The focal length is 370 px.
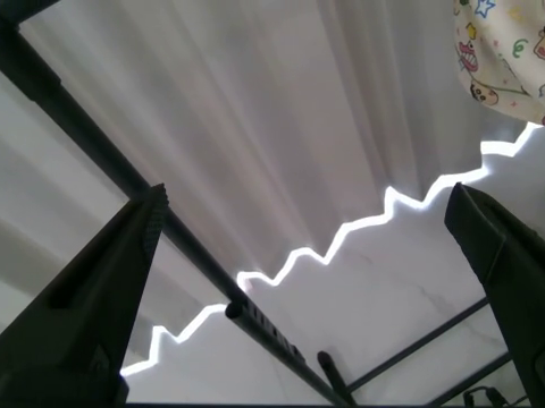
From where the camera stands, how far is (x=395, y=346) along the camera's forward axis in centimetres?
104.1

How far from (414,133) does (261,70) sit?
19.68 inches

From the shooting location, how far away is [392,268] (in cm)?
118.3

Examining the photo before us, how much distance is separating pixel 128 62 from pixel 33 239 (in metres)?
0.439

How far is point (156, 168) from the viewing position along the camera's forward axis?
0.772 meters

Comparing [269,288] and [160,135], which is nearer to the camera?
[160,135]

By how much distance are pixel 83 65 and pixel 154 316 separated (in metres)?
0.811

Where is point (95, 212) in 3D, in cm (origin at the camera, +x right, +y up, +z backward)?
(-37.4, -1.9, -78.8)

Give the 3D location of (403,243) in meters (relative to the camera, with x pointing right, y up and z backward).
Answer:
(0.435, -0.131, -1.216)

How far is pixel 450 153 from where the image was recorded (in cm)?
107.9

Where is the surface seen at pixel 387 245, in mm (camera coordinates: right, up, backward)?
(384, -139, -1222)

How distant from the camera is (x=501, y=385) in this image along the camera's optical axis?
2.952ft

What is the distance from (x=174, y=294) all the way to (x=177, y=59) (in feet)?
2.336

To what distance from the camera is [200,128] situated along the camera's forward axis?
0.739 meters

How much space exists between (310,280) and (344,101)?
0.643m

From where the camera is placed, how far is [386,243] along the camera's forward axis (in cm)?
122.6

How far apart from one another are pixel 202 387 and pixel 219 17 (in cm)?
104.0

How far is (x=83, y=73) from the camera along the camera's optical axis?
1.966ft

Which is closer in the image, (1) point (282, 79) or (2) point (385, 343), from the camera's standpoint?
(1) point (282, 79)

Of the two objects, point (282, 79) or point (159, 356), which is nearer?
point (282, 79)

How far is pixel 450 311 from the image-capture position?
104.9 cm
